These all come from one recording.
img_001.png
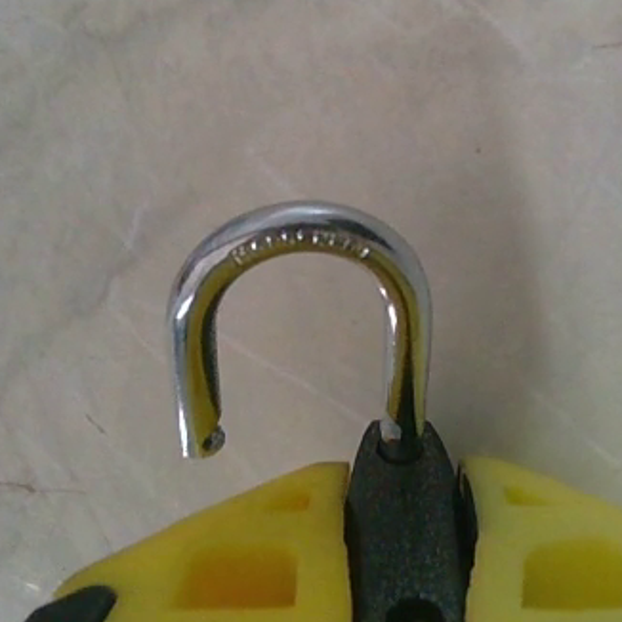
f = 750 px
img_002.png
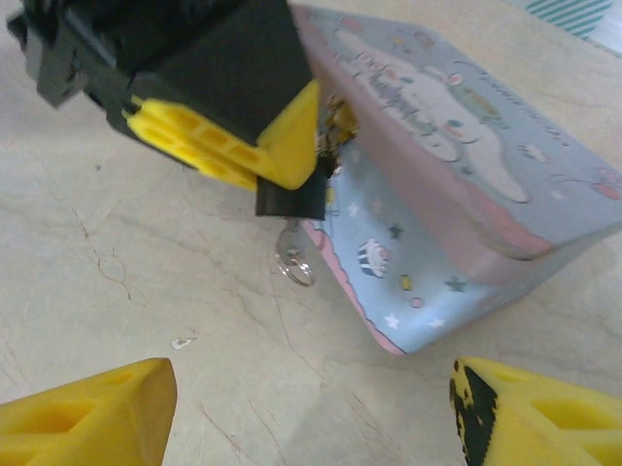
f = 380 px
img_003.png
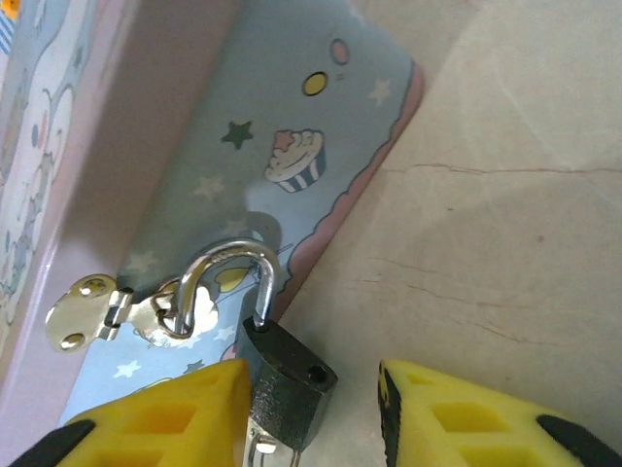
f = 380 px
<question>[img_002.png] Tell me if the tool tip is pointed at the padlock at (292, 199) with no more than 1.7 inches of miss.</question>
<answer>yes</answer>
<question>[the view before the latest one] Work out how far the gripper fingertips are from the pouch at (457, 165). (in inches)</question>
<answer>around 3.8 inches</answer>
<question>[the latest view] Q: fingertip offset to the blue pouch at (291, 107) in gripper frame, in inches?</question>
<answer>0.2 inches left, then 2.4 inches up, then 0.7 inches forward</answer>
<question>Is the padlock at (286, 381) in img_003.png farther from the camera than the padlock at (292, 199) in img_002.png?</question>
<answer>no</answer>
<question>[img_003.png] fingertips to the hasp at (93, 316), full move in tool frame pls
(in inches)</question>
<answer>1.9 inches left, then 0.8 inches up, then 0.0 inches back</answer>
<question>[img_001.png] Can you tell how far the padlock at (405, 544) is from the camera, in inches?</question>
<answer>around 2.9 inches</answer>
